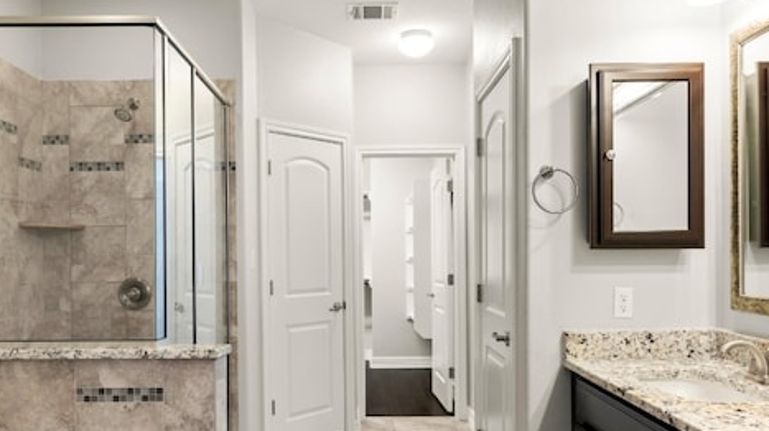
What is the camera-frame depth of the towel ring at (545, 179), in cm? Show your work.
Edge pixels: (552, 165), (552, 215)
True size across the view ≈ 18.2 cm
Size in pixels = 215 - 165 = 50 px
Focal length ≈ 600 px
Depth = focal length × true size / size in pixels = 600 × 18.2 / 50 = 218.4 cm
